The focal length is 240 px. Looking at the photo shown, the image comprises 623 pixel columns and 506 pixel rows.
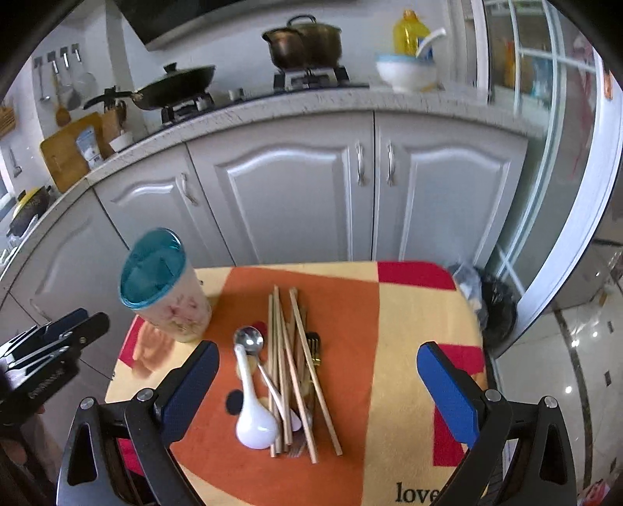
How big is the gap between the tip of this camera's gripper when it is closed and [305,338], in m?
0.18

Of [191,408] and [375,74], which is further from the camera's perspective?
[375,74]

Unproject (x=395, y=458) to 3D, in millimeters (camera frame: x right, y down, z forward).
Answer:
(90, 201, 197)

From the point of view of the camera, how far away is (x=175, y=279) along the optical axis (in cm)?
26.4

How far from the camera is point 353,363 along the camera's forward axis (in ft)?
0.94

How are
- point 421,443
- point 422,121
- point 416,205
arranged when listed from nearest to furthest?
point 421,443
point 422,121
point 416,205

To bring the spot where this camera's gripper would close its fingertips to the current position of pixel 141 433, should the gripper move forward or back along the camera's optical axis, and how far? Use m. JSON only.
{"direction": "back", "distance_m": 0.083}

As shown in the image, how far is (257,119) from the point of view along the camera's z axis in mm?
408

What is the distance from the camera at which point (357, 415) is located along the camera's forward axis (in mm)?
240

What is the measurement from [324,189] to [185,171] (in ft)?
1.20

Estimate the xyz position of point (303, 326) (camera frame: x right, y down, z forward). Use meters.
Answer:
(-0.013, 0.069, 0.325)

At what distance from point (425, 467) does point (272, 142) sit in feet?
2.06

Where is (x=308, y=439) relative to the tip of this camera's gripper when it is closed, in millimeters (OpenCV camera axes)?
(-6, 136, 82)

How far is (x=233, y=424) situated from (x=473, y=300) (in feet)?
2.27

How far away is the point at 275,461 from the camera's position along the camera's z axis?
21.1 cm

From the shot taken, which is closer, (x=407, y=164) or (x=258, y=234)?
(x=407, y=164)

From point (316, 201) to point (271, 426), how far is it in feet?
1.66

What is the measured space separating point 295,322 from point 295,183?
363 millimetres

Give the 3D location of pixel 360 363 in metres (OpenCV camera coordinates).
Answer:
(0.059, 0.110, 0.284)

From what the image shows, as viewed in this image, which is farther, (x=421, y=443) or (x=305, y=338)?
(x=305, y=338)

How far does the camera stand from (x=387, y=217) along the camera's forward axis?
0.61 m

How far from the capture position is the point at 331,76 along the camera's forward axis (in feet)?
1.84

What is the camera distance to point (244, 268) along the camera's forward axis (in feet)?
1.40

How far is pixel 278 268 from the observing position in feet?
1.36

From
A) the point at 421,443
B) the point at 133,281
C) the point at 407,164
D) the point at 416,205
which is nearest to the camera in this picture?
the point at 421,443

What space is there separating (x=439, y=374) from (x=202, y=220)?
2.308 ft

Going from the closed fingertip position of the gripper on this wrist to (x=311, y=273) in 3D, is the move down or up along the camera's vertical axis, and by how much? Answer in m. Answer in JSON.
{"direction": "up", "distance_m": 0.040}
